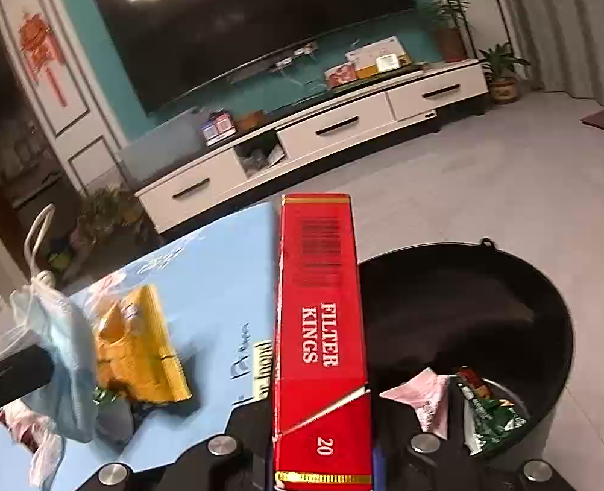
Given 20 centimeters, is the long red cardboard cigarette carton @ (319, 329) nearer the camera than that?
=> Yes.
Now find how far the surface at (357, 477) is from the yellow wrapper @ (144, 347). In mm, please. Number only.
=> 253
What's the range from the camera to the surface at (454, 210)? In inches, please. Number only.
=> 46.4
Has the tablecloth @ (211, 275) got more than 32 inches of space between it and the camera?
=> No.
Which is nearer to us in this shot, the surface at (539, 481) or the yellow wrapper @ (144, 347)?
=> surface at (539, 481)
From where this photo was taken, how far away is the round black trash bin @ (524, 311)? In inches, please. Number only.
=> 10.2
